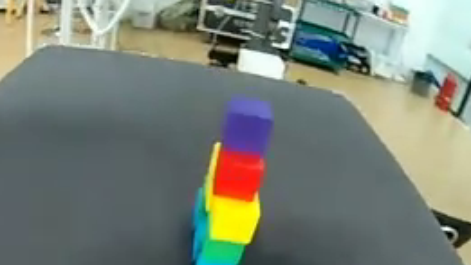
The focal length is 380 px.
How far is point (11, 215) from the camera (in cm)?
32.4
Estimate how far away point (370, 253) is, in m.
0.379
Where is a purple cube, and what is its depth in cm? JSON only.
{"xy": [249, 123], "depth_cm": 25.4}
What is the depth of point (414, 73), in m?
4.098
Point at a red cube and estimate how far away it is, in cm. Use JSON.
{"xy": [240, 170], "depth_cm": 25.4}
